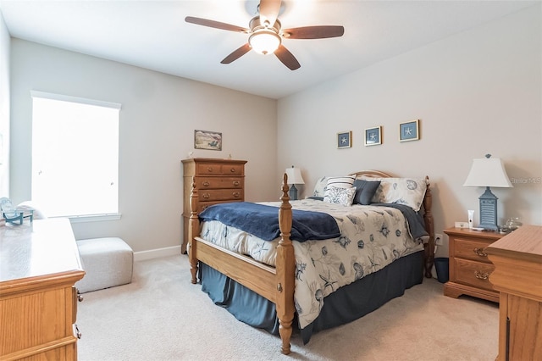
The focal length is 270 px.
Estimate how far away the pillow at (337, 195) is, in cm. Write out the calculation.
Edges: (324, 192), (354, 197)
Physical span ≈ 36.5 cm
Apparent span = √((354 - 324)² + (197 - 192)²) = 30 px
Distance = focal length · physical span / apparent span = 270 · 36.5 / 30 = 328.5 cm
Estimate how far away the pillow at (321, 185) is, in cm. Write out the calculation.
Edges: (323, 176), (317, 197)
Physical span ≈ 31.4 cm
Apparent span = √((323 - 317)² + (197 - 176)²) = 22 px
Distance = focal length · physical span / apparent span = 270 · 31.4 / 22 = 385.4 cm
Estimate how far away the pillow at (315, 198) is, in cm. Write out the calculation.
Edges: (307, 197), (323, 199)
Physical span ≈ 22.0 cm
Apparent span = √((323 - 307)² + (199 - 197)²) = 16 px
Distance = focal length · physical span / apparent span = 270 · 22.0 / 16 = 371.2 cm
